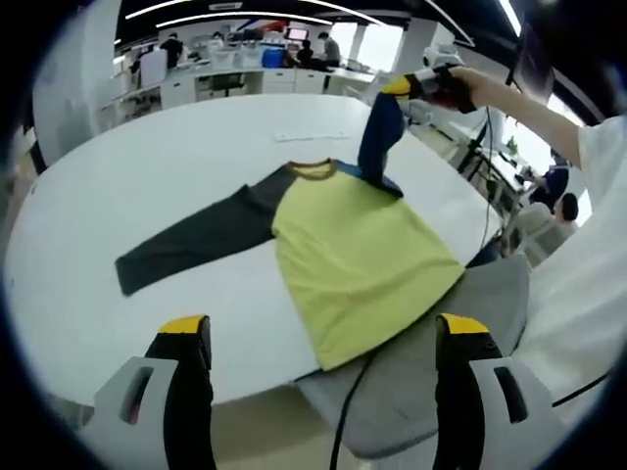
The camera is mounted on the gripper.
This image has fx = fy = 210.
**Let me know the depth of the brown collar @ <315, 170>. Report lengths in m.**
0.511 meters.

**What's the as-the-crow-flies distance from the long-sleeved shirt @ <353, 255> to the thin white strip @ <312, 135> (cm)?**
47.1 centimeters.

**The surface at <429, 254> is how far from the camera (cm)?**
40.2 centimeters.

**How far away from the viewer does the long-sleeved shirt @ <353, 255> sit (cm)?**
36.8 centimeters.

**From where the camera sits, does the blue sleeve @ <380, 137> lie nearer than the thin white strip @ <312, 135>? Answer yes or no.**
Yes.

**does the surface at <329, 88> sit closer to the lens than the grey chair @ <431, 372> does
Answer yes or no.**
No.

